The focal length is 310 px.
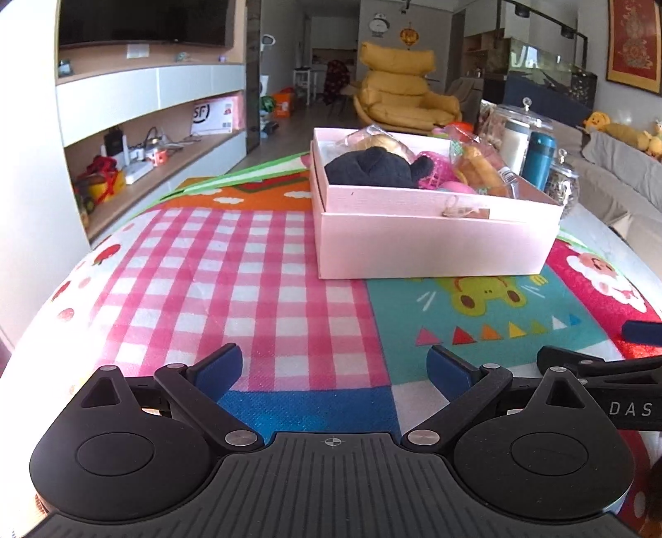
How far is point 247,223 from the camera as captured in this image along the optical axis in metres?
0.28

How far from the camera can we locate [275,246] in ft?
0.81

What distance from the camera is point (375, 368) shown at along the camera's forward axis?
0.16 m

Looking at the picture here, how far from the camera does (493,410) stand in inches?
2.90

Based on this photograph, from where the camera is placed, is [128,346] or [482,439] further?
[128,346]

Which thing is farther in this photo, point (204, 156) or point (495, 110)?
point (204, 156)

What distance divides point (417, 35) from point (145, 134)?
539.0cm

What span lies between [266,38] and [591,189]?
3051mm

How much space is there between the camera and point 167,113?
153.5 cm

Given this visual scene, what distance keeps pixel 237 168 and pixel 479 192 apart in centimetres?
204.1

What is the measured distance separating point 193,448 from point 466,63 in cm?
563.3

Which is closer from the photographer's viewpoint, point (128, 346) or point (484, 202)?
point (128, 346)

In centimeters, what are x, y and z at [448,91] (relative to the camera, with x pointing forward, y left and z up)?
(415.1, -189.3, 293.6)

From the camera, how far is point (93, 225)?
815mm

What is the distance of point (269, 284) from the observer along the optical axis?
209 millimetres

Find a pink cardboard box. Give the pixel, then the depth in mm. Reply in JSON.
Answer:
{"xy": [430, 244], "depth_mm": 205}

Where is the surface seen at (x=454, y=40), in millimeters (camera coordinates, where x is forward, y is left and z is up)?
(4115, -2213, 4213)

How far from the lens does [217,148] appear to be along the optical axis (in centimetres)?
170.2
